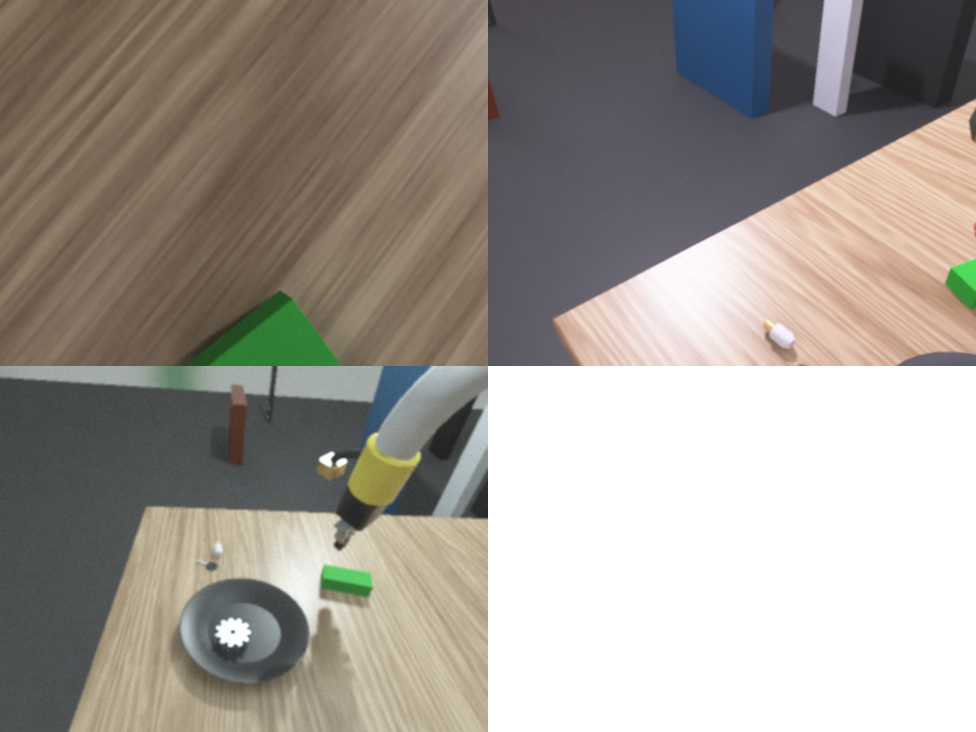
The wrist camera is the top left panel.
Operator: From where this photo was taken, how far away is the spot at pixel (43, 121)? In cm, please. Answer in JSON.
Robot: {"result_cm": 22}
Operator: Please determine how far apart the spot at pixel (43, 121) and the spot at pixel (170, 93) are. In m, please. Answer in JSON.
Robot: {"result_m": 0.04}
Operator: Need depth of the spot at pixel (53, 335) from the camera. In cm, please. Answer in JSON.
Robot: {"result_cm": 22}
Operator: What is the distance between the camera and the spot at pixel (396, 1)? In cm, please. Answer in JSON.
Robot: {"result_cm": 23}
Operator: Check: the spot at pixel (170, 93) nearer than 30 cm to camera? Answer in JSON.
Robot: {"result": true}
